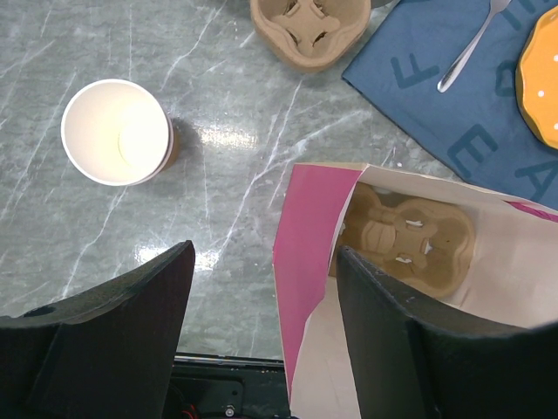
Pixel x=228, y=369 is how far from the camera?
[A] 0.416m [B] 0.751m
A
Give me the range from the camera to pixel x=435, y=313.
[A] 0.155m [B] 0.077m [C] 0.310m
B
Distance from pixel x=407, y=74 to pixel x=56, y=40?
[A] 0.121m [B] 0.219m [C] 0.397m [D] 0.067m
C
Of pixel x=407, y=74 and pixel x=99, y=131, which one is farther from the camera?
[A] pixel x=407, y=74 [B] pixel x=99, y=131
A
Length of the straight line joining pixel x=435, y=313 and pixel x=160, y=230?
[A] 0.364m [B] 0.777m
A
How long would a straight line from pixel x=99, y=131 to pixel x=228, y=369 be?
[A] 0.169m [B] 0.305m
B
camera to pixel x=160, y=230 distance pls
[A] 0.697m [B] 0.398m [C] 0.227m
B
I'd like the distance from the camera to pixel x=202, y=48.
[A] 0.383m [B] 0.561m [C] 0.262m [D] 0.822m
A
